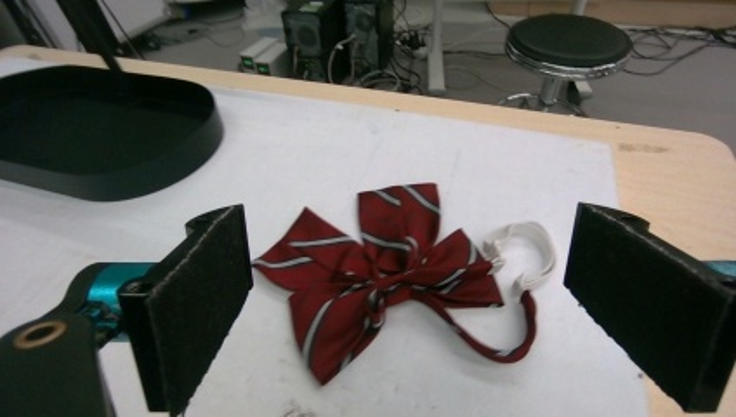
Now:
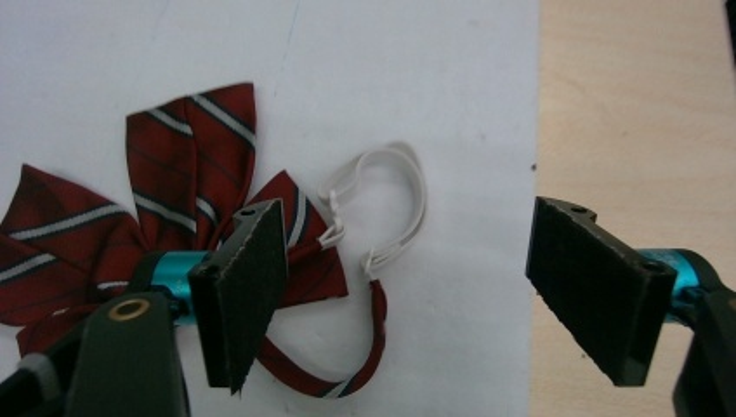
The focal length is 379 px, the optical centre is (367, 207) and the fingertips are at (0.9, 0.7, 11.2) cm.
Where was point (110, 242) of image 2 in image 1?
[347, 255]
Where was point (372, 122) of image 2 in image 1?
[512, 213]
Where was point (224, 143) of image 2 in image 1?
[420, 212]
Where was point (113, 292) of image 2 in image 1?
[355, 278]
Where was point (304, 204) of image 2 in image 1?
[474, 248]
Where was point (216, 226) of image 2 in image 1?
[419, 252]
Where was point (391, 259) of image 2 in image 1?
[536, 282]
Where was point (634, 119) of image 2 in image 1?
[695, 239]
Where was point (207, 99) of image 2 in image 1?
[412, 188]
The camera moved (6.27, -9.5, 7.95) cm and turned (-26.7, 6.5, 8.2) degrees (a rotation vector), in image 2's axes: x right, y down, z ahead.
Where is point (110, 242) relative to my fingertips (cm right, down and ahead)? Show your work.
In image 1: (347, 255)
Lens distortion: small
Corrected for the turn = (347, 255) rotated by (26.7, -6.5, -8.2) degrees = (295, 79)
Shift in x = 295 - 110 = 185 px
Pixels from centre = 295 - 367 = -72 px
Depth = (focal length · move right - pixels from centre · move ahead) / shift = (379 · 6.27 - (-72) · 7.95) / 185 = (2376.33 - (-572.4)) / 185 = 2948.73 / 185 = 15.9 cm
Right of the camera = (x - centre x) · depth / focal length = (110 - 367) · 15.9 / 379 = -10.8 cm
Down from the camera = (y - centre y) · depth / focal length = (242 - 207) · 15.9 / 379 = 1.5 cm
From the fingertips = (right, down, depth) - fingertips = (-10.8, 1.5, 15.9) - (0.9, 0.7, 11.2) = (-11.7, 0.8, 4.7) cm
Is that point where the fingertips would close? no
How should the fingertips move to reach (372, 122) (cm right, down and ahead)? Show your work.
In image 1: (512, 213)
Lens distortion: small
Corrected for the turn = (512, 213) rotated by (26.7, -6.5, -8.2) degrees = (464, 7)
Shift in y = 7 - 122 = -115 px
Pixels from centre = 7 - 207 = -200 px
Depth = (focal length · move down - pixels from centre · move ahead) / shift = (379 · (-9.5) - (-200) · 7.95) / (-115) = (-3600.5 - (-1590)) / (-115) = -2010.5 / (-115) = 17.5 cm
Right of the camera = (x - centre x) · depth / focal length = (372 - 367) · 17.5 / 379 = 0.2 cm
Down from the camera = (y - centre y) · depth / focal length = (122 - 207) · 17.5 / 379 = -3.9 cm
From the fingertips = (right, down, depth) - fingertips = (0.2, -3.9, 17.5) - (0.9, 0.7, 11.2) = (-0.7, -4.6, 6.3) cm
Is that point where the fingertips would close? no
